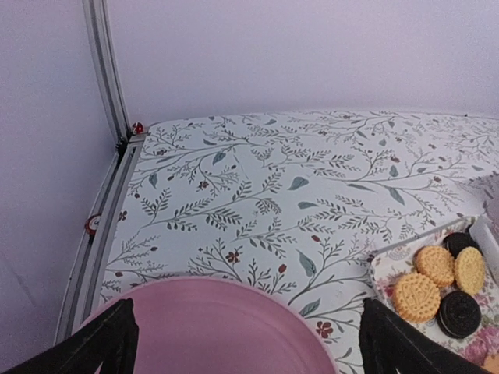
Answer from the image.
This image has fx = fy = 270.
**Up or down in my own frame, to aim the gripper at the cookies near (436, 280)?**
down

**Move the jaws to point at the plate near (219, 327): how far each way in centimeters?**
left: 2.2 cm, down: 9.0 cm

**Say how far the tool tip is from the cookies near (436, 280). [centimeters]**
approximately 20.6 cm

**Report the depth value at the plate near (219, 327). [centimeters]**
approximately 18.2 cm

